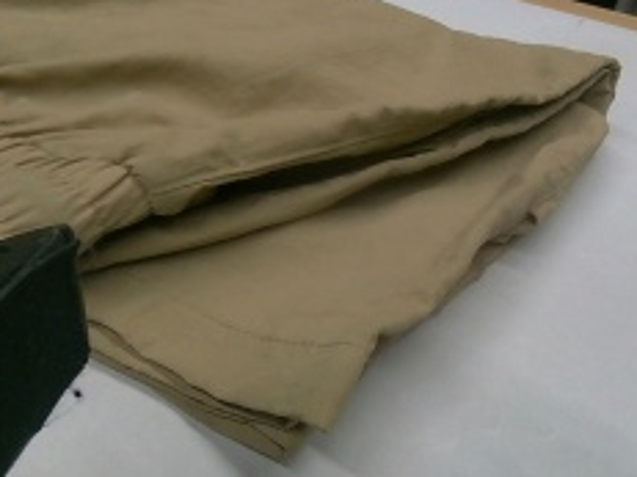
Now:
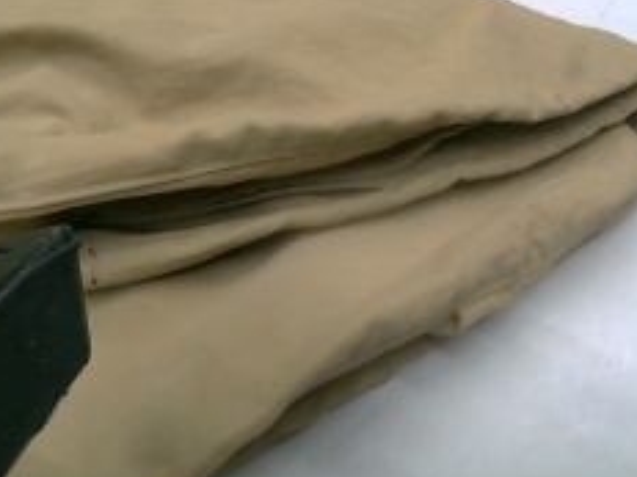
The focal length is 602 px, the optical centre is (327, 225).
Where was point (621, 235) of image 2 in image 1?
[508, 304]
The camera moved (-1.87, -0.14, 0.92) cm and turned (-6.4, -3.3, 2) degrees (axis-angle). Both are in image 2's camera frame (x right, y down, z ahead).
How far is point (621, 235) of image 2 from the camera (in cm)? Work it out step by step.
Match in image 1: (508, 304)
Lens distortion: small
With the camera's turn undone = (508, 304) rotated by (6.4, 3.3, -2) degrees = (546, 230)
Parallax in x = 546 - 621 = -75 px
Pixels from centre = 546 - 327 = 219 px
Depth = (focal length × move right - pixels from centre × move ahead) / parallax = (602 × (-1.87) - 219 × 0.92) / (-75) = (-1125.74 - 201.48) / (-75) = -1327.22 / (-75) = 17.7 cm
